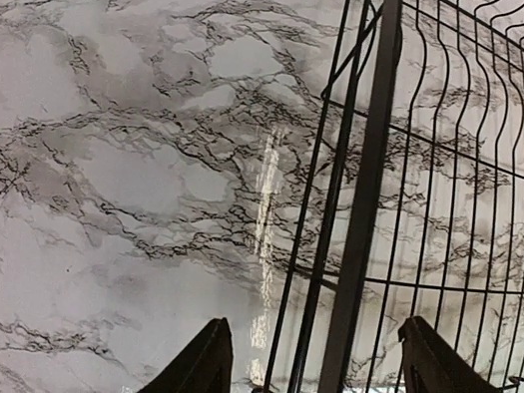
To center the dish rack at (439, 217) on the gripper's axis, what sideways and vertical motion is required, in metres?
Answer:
Move 0.109m right and 0.073m down.
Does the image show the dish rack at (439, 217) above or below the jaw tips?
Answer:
The dish rack at (439, 217) appears above the jaw tips in the image.
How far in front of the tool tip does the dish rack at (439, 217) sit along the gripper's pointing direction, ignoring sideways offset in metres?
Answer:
The dish rack at (439, 217): 0.172m.
